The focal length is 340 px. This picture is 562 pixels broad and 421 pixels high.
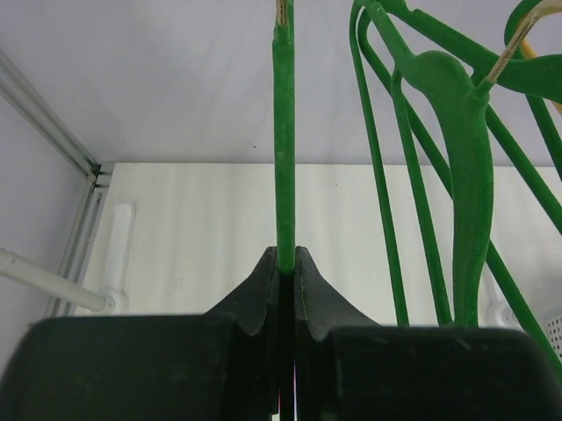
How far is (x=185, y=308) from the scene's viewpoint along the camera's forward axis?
55.6 centimetres

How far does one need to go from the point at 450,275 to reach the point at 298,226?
0.27m

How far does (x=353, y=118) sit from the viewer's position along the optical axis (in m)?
0.58

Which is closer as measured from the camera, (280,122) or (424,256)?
(280,122)

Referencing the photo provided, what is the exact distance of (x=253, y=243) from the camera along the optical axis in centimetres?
60.5

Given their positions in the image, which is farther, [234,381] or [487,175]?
[487,175]

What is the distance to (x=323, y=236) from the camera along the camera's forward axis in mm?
610

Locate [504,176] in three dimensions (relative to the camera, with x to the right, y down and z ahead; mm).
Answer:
(428, -67, 664)

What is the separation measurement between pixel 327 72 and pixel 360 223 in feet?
0.88

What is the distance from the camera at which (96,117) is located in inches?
23.03

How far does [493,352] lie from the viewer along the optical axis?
3.2cm

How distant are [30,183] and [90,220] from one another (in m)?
0.12

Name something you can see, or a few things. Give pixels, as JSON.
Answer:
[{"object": "thin green triangular plastic hanger", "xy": [284, 158]}]

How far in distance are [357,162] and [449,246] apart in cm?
23.0

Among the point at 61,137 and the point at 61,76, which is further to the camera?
the point at 61,137

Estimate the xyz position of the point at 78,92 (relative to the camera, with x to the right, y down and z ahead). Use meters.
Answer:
(-0.326, -0.187, 0.535)

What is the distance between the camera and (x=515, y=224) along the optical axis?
0.62 m

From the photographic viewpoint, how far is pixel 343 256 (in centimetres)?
59.3
